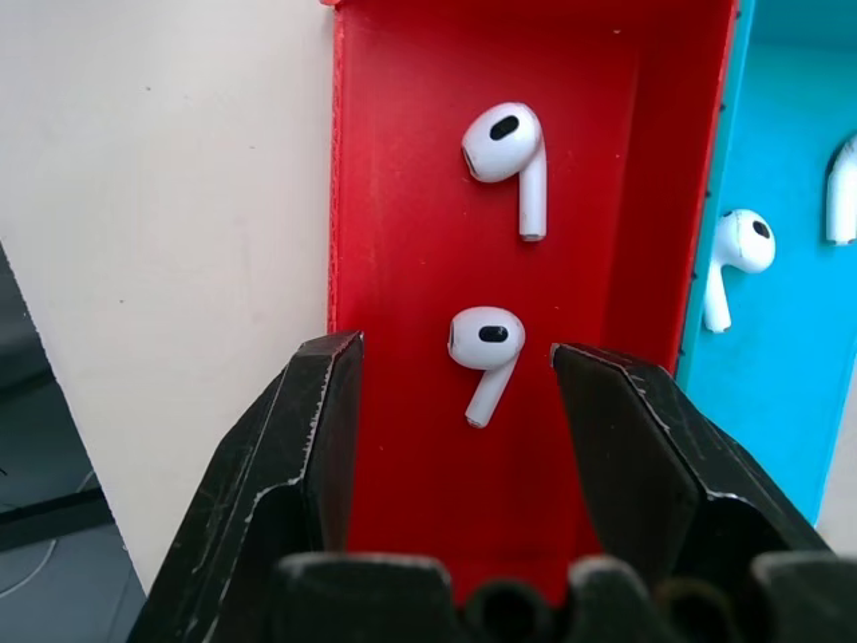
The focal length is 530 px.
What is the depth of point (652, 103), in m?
0.119
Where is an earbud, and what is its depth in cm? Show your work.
Location: (482, 351)
Edges: (449, 352), (511, 377)
Span in pixels = √((511 - 449)² + (377 - 352)²) = 67 px
True span ≈ 1.7 cm
Distance = focal length · true span / span in pixels = 530 · 1.7 / 67 = 13.4 cm
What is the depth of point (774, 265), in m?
0.140
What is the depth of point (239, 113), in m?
0.120
